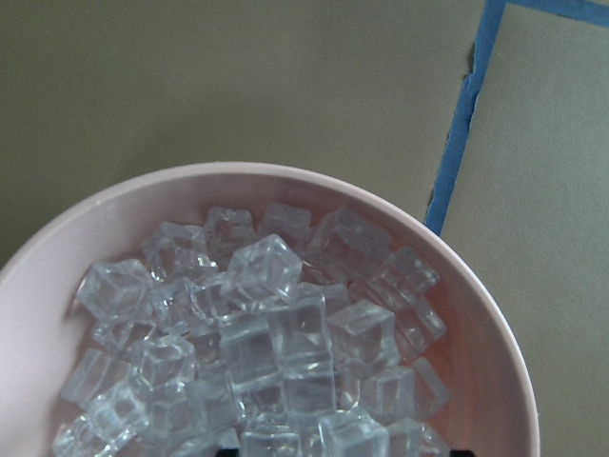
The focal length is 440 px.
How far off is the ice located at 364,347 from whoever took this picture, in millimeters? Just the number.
179
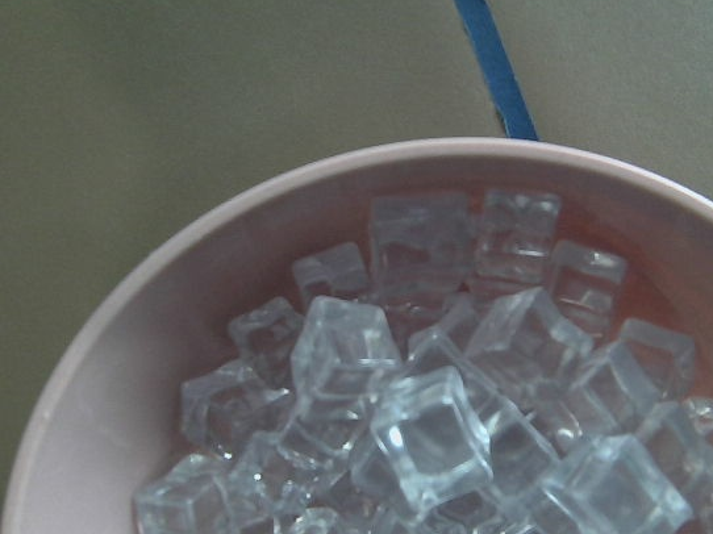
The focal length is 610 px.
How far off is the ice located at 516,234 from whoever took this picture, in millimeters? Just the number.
149
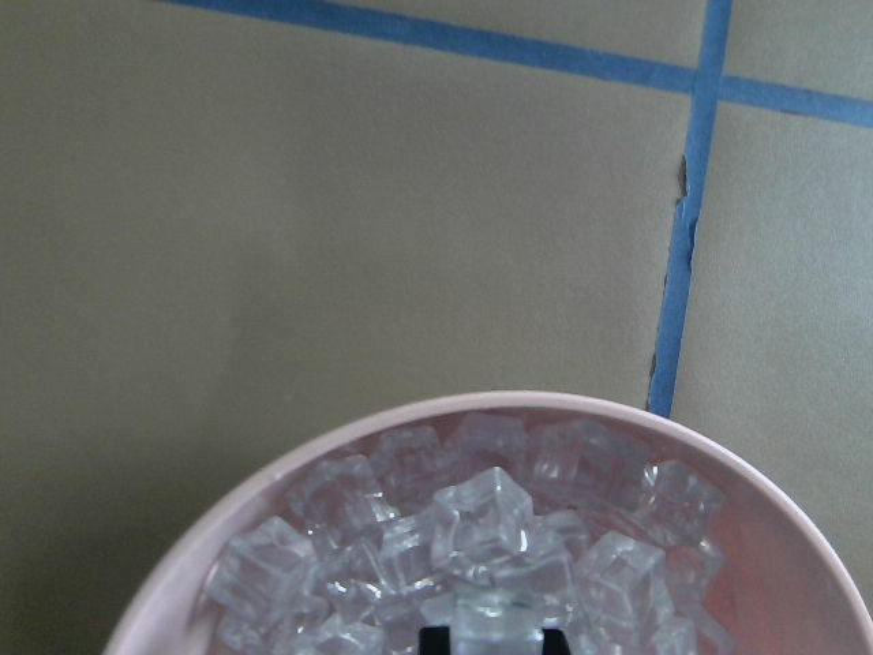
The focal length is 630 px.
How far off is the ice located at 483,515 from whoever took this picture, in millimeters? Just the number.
172
